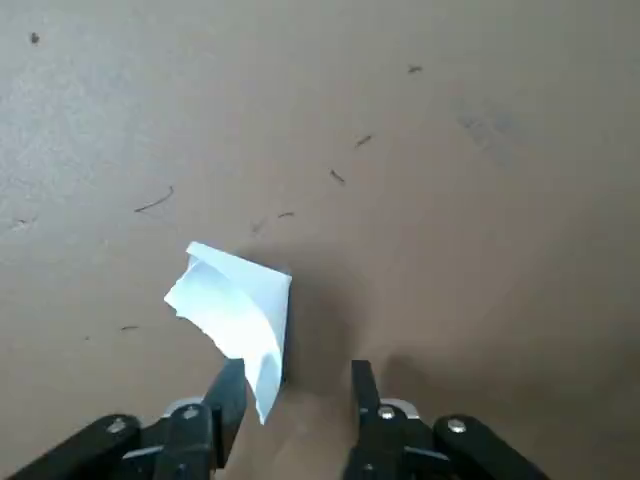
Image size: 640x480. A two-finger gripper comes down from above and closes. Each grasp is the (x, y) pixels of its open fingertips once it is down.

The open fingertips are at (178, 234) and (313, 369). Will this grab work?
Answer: Yes

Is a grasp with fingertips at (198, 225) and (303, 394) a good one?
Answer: Yes

